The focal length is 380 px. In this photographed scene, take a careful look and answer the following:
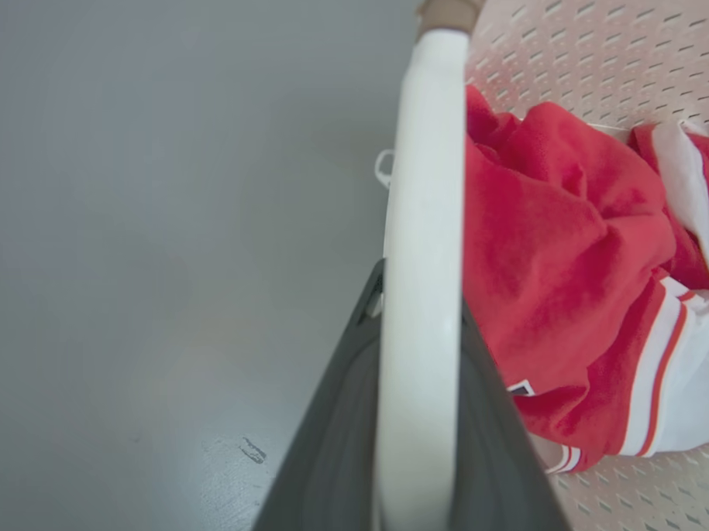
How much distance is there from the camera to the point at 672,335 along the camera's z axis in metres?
0.148

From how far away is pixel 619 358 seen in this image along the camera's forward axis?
149 millimetres

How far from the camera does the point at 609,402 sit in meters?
0.152

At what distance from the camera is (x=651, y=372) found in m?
0.150

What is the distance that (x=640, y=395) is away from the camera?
0.151 metres

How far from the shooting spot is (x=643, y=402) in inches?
5.98

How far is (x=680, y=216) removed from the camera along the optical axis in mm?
164

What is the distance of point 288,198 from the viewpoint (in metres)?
0.245

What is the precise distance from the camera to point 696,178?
162mm
